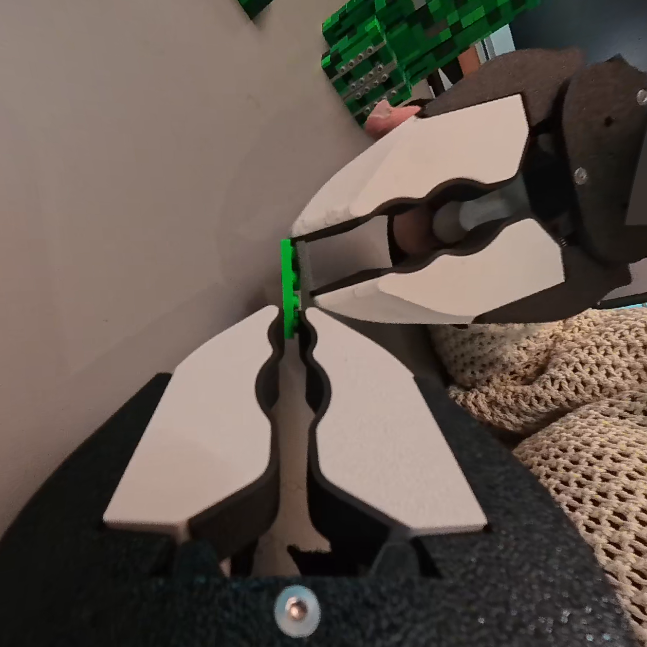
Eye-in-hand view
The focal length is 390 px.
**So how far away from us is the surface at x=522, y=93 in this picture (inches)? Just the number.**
5.7

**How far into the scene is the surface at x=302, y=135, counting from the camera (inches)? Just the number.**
10.2

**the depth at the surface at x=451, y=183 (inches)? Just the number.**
5.4

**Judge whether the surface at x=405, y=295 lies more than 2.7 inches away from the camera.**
Yes.

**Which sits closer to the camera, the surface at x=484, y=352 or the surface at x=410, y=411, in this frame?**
surface at x=410, y=411

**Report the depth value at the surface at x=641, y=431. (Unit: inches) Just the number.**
9.2

